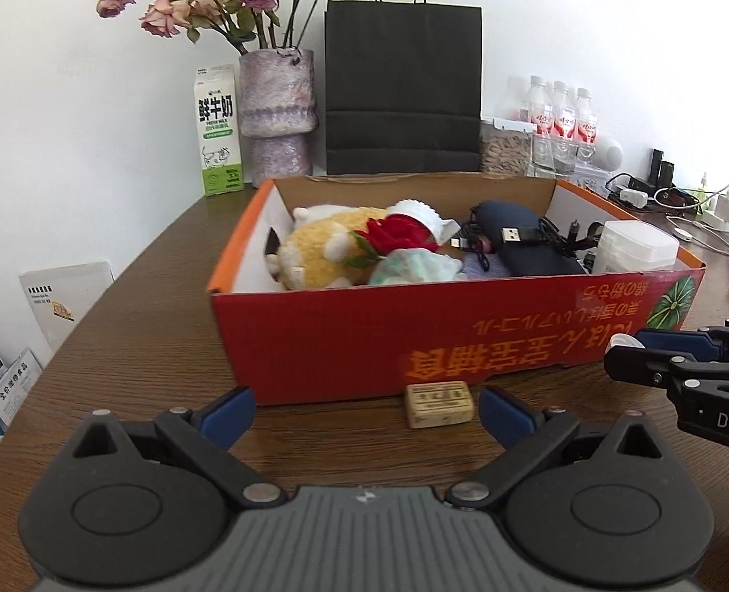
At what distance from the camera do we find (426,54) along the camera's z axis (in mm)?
462

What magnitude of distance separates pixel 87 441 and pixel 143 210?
2.492 feet

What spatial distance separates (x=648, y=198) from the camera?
1.982ft

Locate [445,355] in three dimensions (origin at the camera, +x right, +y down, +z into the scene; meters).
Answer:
(0.040, 0.029, 0.170)

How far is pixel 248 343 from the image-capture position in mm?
152

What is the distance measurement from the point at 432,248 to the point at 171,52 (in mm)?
673

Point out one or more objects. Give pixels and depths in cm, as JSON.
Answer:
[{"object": "red cloth flower", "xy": [394, 237], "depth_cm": 20.7}, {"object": "milk carton", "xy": [218, 134], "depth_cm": 51.9}, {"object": "black paper bag", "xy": [402, 87], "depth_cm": 49.1}, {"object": "table", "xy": [146, 316], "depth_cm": 25.5}, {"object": "plush toy", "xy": [318, 251], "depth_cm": 22.4}, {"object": "small tan block", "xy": [440, 405], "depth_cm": 16.6}]

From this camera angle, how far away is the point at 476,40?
0.438m

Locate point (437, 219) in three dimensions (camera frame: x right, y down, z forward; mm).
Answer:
(47, -50, 224)

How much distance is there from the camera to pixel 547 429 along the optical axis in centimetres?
8.0

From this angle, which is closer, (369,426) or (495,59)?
(369,426)

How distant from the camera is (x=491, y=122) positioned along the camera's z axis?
51.6 centimetres

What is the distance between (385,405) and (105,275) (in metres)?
0.870

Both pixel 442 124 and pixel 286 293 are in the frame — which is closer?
pixel 286 293

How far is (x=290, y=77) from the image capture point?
46.5 cm

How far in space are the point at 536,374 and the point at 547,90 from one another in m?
0.639

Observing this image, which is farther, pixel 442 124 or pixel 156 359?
pixel 442 124

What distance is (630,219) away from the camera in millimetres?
255
